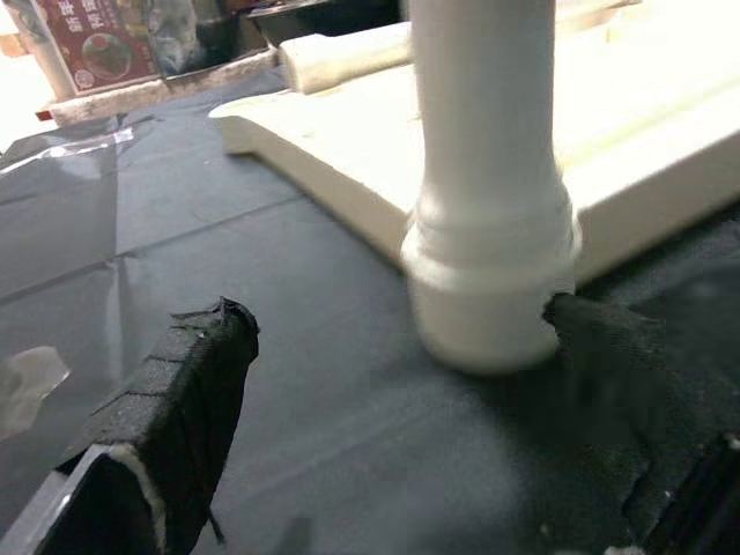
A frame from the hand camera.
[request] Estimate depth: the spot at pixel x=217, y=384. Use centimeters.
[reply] Seen from the camera, the spot at pixel x=217, y=384 lies at a depth of 8.0 cm.
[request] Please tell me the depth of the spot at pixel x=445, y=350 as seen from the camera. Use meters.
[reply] Looking through the camera, the spot at pixel x=445, y=350 is about 0.154 m away.
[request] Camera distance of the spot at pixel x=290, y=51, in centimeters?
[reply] The distance from the camera to the spot at pixel x=290, y=51 is 41.8 cm.
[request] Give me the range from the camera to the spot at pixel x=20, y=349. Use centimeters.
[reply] Measured from the camera, the spot at pixel x=20, y=349 is 21.5 cm away.
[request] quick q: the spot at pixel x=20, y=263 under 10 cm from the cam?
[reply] nope
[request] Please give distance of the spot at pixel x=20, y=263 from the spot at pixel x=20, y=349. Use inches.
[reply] The Euclidean distance from the spot at pixel x=20, y=263 to the spot at pixel x=20, y=349 measures 4.5 in.
